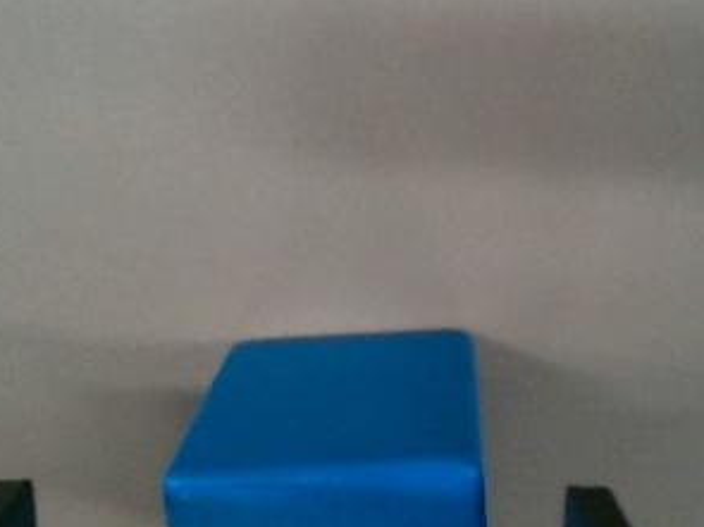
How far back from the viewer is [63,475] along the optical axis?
7.97 inches

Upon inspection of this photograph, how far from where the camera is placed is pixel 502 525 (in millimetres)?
197

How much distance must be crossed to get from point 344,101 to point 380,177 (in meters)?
0.016

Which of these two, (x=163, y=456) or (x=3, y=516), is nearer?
(x=3, y=516)

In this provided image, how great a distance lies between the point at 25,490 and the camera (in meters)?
0.152

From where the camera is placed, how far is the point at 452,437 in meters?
0.148

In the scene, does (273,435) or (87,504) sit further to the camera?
(87,504)

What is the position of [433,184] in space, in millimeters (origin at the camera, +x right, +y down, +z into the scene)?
(15, -15, 173)

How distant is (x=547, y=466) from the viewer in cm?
19.2

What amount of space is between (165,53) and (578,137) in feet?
0.254

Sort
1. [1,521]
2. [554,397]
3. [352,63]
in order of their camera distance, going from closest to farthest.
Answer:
[1,521], [352,63], [554,397]

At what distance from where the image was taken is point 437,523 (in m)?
0.142

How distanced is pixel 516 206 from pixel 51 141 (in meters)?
0.089

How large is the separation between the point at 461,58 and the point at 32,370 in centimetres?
10.8

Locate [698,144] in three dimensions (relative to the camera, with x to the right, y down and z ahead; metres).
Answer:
(0.063, -0.022, 0.165)

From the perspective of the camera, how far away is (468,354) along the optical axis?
17.4 cm

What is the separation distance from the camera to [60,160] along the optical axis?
0.581 feet

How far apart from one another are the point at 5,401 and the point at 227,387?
0.057 m

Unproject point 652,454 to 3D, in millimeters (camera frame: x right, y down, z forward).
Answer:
(61, 38, 189)

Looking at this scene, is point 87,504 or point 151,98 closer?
point 151,98

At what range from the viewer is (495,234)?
175 mm

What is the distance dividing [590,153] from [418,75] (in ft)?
0.114

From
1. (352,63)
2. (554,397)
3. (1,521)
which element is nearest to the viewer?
(1,521)
